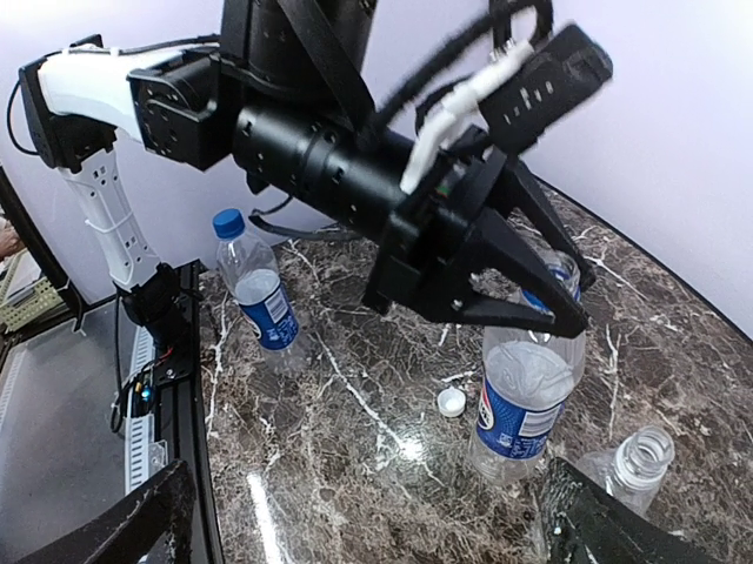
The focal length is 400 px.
Q: If a horizontal line sweeps down the photo from its top edge, which would it touch first, the white cap seen at column 451, row 400 or the blue cap seen at column 228, row 222?
A: the blue cap
Q: Suppose someone rolled the white cap seen at column 451, row 400 directly at the blue cap seen at column 228, row 222. Would it head toward the right or left of the photo?
A: left
Q: If the gripper were lined up over the labelled bottle seen at column 247, row 261 but meant to reach the white cap seen at column 451, row 400, which way should it shift in the image, left or right?
A: right
Q: Turning the image 90 degrees counterclockwise, in which half would the labelled bottle seen at column 247, row 261 land, top or bottom?
A: bottom
